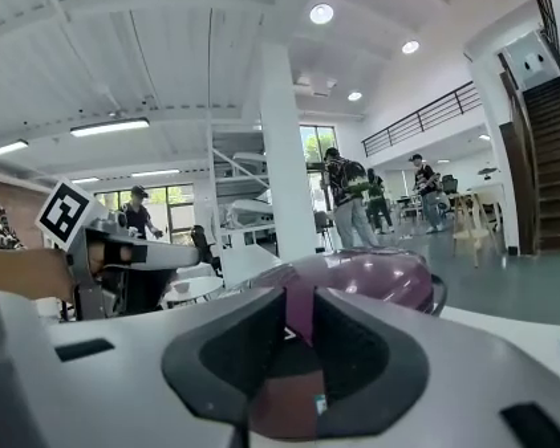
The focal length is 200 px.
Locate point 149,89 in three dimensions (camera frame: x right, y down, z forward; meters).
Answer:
(-1.785, -1.678, 2.059)

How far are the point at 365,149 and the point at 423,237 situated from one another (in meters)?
5.911

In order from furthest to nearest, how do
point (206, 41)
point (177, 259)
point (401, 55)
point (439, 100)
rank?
point (401, 55)
point (439, 100)
point (206, 41)
point (177, 259)

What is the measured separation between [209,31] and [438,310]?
2.460 m

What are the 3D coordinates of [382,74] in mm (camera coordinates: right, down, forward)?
(3960, -5764, 5835)

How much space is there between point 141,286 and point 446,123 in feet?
23.337

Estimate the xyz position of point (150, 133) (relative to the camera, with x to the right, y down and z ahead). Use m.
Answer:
(-2.520, -1.629, 3.280)

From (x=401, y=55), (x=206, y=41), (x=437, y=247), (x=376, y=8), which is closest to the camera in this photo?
(x=206, y=41)

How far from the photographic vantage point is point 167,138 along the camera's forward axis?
364.3cm

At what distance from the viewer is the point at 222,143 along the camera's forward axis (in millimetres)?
1801

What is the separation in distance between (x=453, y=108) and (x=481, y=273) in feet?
18.170

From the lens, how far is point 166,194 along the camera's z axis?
227.08 inches

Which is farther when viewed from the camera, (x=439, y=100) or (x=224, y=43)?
(x=439, y=100)

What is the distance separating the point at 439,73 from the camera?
3.884 meters

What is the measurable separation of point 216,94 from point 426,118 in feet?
20.365

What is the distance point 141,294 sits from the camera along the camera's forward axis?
0.228 metres

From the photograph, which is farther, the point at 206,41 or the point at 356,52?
the point at 356,52

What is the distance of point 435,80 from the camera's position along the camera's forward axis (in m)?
4.093

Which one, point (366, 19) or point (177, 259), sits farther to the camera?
point (366, 19)

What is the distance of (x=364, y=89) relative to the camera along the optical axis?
651.6 centimetres

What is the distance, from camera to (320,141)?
750.8cm

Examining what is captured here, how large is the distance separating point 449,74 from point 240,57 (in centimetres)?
626.8

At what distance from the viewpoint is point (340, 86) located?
247.59 inches
